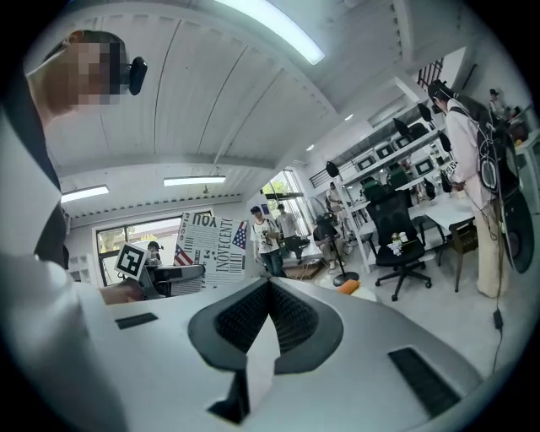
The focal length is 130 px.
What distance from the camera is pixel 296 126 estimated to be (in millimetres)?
2244

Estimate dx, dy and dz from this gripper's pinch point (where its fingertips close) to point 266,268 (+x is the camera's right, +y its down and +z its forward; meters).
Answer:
(-0.054, 1.681, 3.801)

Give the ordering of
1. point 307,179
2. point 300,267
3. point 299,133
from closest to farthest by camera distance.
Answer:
point 299,133, point 300,267, point 307,179

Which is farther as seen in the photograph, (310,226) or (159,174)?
(310,226)

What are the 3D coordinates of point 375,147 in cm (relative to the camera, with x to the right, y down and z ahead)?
(152.2, -95.4, 136.1)

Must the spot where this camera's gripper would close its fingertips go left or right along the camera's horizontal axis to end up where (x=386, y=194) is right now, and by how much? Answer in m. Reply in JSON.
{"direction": "right", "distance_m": 1.462}

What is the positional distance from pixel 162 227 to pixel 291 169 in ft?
25.217

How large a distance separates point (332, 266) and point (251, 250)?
234.2cm

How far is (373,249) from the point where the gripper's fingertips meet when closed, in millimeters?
1693

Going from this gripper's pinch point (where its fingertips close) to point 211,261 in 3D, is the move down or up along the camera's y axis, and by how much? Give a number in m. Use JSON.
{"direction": "down", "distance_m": 0.060}

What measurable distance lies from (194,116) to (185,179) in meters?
1.092

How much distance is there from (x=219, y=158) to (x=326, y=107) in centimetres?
227.0

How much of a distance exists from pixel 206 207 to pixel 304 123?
3.658 metres

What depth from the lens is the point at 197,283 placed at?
0.254m

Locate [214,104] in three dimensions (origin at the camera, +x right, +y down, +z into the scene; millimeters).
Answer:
(-717, -1488, 1325)

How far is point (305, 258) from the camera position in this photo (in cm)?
319.1

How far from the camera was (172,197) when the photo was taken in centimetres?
311.0

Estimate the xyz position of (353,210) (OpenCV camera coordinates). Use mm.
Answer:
(1247, -61, 1673)

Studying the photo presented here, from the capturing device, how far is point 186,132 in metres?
1.553

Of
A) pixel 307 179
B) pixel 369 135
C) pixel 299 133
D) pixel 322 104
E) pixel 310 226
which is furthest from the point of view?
pixel 307 179

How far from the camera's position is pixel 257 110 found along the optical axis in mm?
1660

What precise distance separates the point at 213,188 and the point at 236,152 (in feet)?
5.175

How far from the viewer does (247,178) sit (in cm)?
377.8

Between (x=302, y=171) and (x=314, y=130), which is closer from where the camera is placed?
(x=314, y=130)

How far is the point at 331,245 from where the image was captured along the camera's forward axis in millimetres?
2559

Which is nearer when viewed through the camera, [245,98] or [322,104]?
[245,98]

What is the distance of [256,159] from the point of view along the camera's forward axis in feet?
9.805
